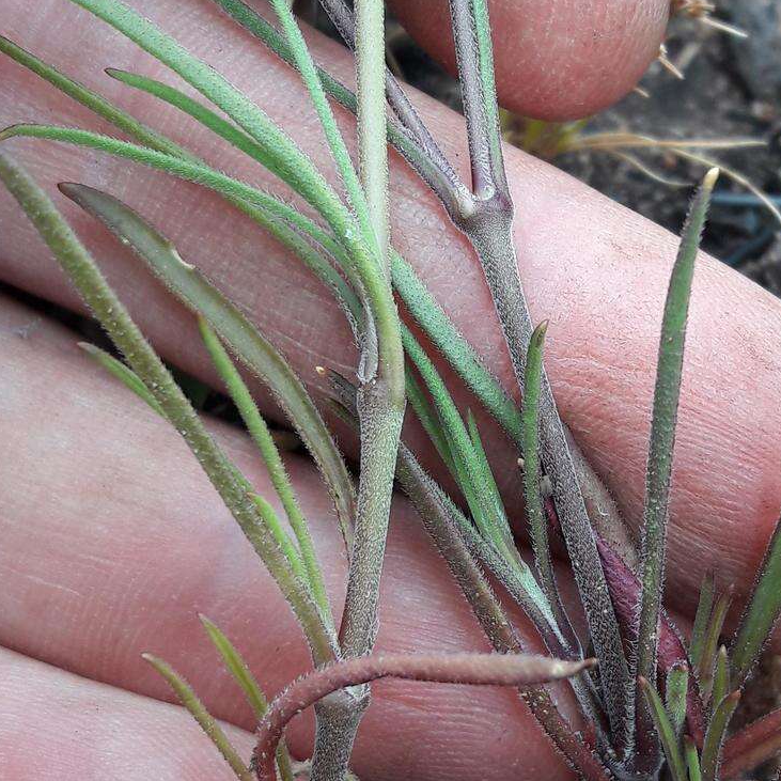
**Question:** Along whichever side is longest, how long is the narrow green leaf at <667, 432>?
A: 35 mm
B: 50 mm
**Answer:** A

